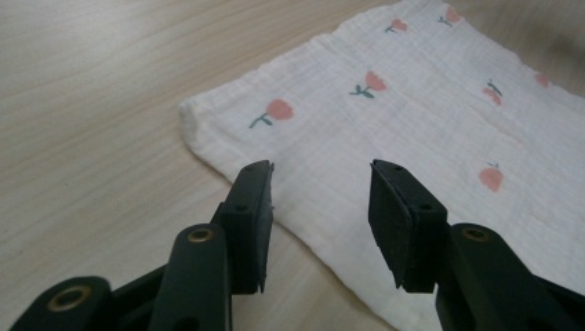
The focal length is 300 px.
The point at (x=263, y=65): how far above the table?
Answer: about 0.0 inches
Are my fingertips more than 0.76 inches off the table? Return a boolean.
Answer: true
